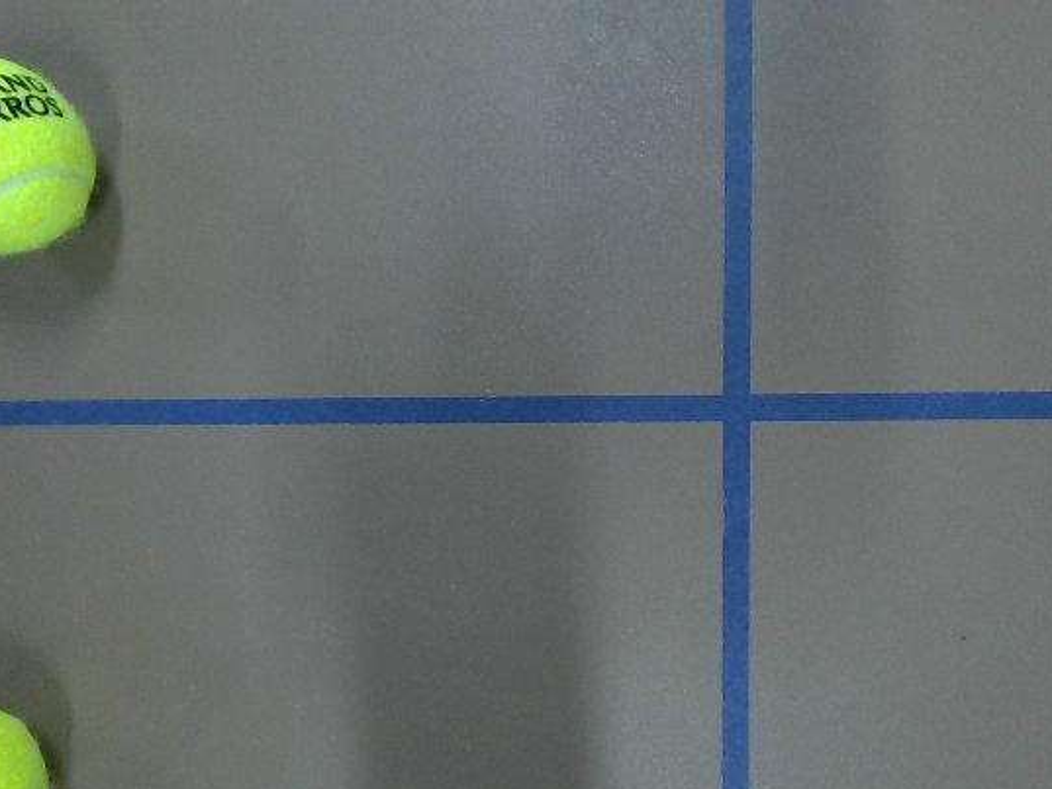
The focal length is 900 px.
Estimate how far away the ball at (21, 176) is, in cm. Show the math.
Real span ≈ 6.4 cm
Edges: (21, 65), (21, 253)
Apparent span = 253 − 65 = 188 px
Distance = focal length × real span / apparent span = 900 × 6.4 / 188 = 30.6 cm
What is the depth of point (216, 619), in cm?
35.4
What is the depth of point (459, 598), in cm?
34.6
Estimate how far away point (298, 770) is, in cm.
35.2
